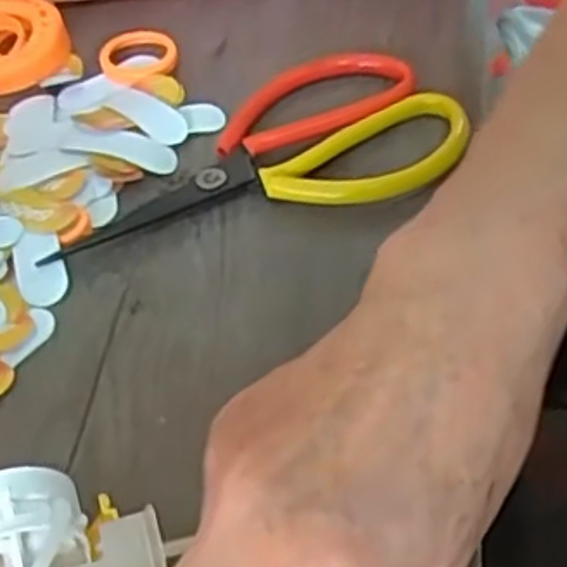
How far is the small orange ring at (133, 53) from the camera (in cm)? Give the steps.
Endpoints: (98, 65), (177, 47)
True size ≈ 3.8 cm
Apparent size = √((177 − 98)² + (65 − 47)²) = 81 px
Focal length ≈ 970 px
Depth = focal length × true size / apparent size = 970 × 3.8 / 81 = 45.5 cm
